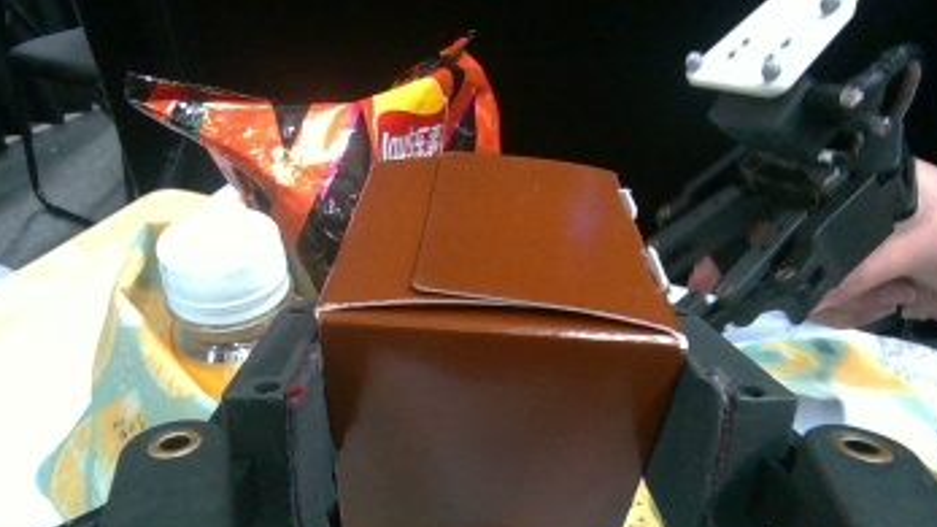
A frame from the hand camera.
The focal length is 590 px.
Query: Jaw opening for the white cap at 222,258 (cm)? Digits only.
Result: 2.8
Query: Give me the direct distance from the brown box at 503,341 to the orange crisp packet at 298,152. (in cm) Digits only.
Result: 13.4
